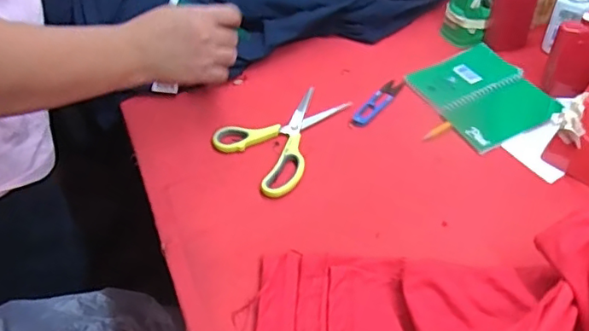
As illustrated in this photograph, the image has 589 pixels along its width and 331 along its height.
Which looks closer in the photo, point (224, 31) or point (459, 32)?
point (224, 31)

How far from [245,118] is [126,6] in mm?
258

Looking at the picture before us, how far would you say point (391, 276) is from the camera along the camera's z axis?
0.51 meters

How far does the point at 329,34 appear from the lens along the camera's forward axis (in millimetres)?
794

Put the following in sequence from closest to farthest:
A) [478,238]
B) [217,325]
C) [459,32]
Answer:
[217,325] → [478,238] → [459,32]

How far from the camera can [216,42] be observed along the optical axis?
61.4 cm

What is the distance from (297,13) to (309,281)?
42.0 centimetres

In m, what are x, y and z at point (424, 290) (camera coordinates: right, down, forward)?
(0.118, 0.113, 0.498)

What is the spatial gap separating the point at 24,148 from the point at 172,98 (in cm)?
18.6

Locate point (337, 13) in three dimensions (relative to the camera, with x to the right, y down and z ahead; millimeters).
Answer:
(61, -216, 781)

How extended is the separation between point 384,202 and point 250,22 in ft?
1.12

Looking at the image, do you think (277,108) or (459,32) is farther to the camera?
(459,32)

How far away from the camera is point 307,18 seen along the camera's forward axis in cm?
77.5

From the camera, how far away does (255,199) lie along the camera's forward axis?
23.51 inches

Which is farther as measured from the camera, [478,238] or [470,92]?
[470,92]

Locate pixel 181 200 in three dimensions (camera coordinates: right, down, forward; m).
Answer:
(-0.124, 0.038, 0.604)

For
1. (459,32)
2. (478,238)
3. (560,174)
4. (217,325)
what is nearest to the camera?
(217,325)

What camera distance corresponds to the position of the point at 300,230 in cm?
56.2

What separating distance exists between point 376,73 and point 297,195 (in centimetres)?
23.7

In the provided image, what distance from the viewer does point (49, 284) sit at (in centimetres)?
76.4

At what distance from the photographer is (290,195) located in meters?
0.60

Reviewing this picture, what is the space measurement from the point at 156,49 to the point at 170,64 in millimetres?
21

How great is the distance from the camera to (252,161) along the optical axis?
63.5 cm
